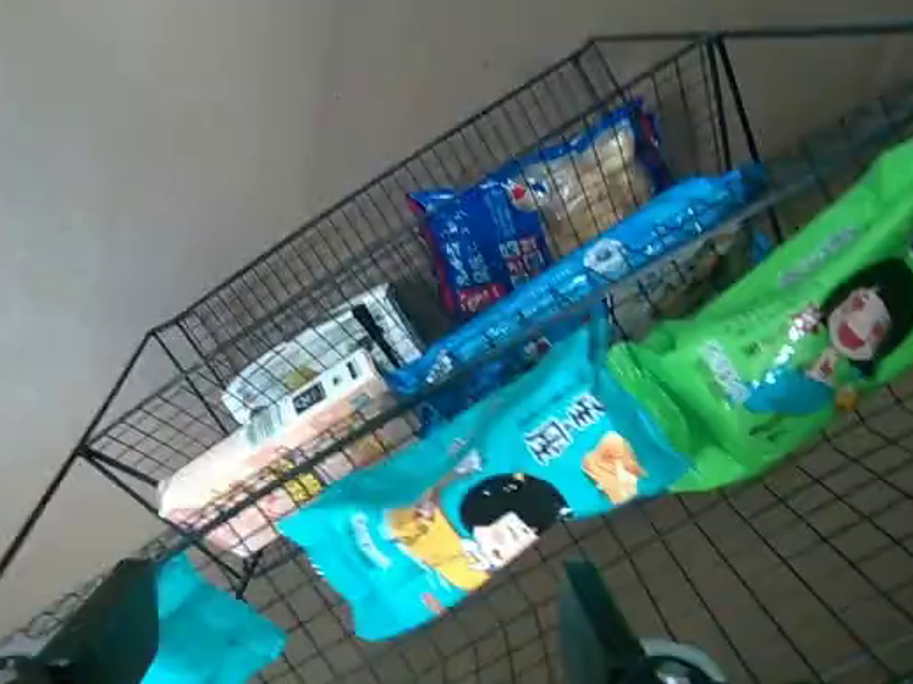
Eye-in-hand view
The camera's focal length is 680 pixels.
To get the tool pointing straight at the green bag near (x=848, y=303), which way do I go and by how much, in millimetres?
128 mm right and 58 mm up.
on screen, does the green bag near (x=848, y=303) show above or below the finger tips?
Above.
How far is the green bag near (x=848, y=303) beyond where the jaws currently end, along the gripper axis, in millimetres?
Approximately 31 mm.
